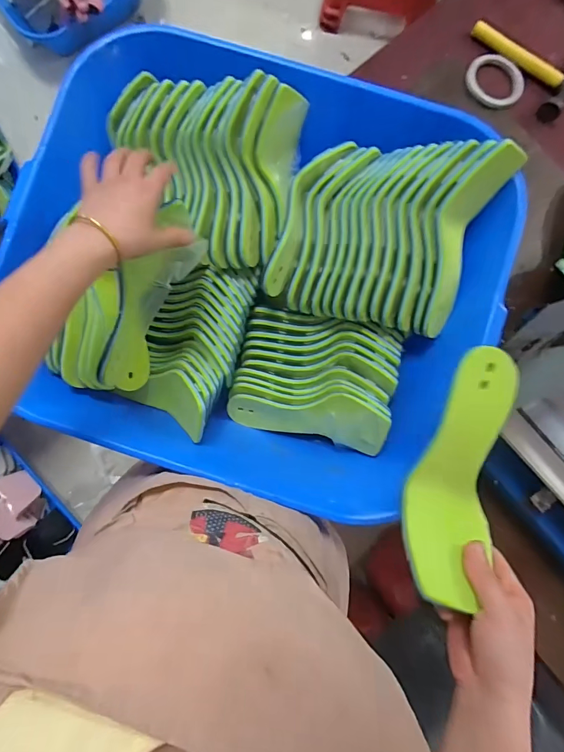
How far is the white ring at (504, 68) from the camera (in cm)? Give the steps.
Edge pixels: (464, 82), (524, 82)
Physical size ≈ 10.2 cm
Size in pixels = 524 − 464 = 60 px
Focal length ≈ 400 px
Depth = focal length × physical size / size in pixels = 400 × 10.2 / 60 = 68.0 cm
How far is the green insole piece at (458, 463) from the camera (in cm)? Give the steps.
Edge pixels: (475, 346), (436, 605)
Physical size ≈ 23.0 cm
Size in pixels = √((475 − 436)² + (605 − 346)²) = 262 px
Depth = focal length × physical size / size in pixels = 400 × 23.0 / 262 = 35.1 cm
